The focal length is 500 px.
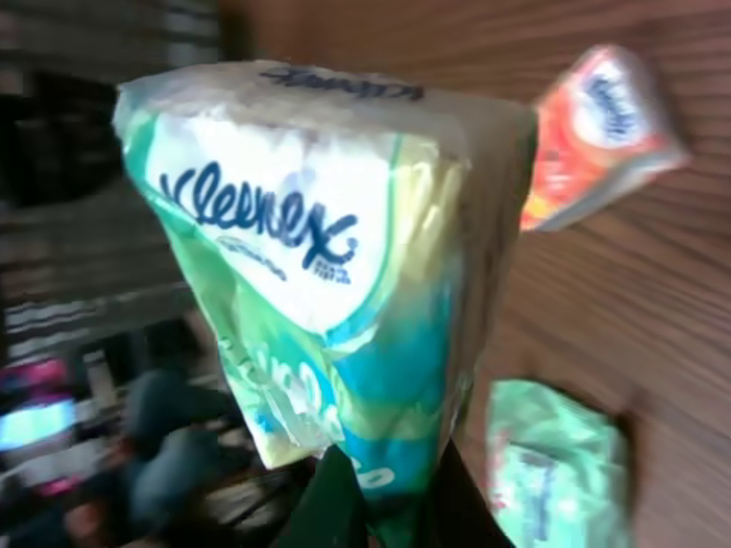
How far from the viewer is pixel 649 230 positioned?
0.675 ft

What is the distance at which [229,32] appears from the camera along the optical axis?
0.516 meters

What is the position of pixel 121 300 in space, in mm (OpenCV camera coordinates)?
(-261, 29, 554)

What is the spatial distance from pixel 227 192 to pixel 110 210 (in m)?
0.497

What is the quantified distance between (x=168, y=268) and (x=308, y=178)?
55.3cm

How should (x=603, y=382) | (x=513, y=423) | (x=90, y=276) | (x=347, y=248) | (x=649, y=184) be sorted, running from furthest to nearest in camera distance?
(x=90, y=276) → (x=513, y=423) → (x=603, y=382) → (x=649, y=184) → (x=347, y=248)

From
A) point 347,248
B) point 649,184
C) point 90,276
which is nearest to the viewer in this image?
point 347,248

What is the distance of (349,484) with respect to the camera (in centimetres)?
7.1

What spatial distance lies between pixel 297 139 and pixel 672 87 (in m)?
0.193

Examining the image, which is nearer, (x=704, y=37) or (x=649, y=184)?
(x=704, y=37)

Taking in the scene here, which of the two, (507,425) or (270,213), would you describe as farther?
(507,425)

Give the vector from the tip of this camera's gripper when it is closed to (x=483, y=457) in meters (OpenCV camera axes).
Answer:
(0.068, 0.084, 0.219)

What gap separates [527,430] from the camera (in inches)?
9.78

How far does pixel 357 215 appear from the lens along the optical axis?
60mm

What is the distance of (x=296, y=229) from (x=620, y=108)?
0.168 metres

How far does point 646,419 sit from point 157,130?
0.231m

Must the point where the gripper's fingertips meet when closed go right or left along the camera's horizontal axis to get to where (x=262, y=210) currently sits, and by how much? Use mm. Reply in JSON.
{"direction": "left", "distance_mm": 22}

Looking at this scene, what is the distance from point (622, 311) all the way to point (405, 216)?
0.201 metres

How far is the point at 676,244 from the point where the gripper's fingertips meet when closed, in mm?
166

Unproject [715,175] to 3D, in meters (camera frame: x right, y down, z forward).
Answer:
(0.137, -0.039, 0.181)

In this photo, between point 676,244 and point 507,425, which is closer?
point 676,244

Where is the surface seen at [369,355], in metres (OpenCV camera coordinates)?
(0.001, 0.011, 0.065)

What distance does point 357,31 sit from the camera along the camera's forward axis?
1.231 ft

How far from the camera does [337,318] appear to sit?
66 millimetres

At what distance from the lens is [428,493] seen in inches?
2.77

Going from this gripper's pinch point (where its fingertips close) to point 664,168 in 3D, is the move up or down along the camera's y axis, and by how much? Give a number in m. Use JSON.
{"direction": "up", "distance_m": 0.077}

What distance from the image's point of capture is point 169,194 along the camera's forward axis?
2.97 inches
